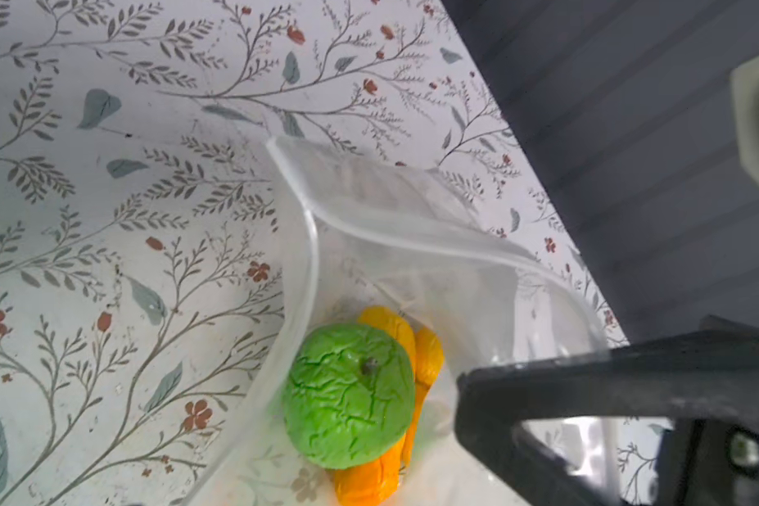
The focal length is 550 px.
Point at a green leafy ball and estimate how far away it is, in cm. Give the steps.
Position in the image: (350, 397)
Endpoints: (282, 402), (413, 388)
Apparent span = sqrt((413 - 282)^2 + (402 - 388)^2) = 132 px
Actual span: about 6.7 cm
Depth = focal length * actual span / apparent span = 550 * 6.7 / 132 = 27.9 cm
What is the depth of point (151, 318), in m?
0.31
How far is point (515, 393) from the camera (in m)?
0.13
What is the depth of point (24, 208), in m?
0.29
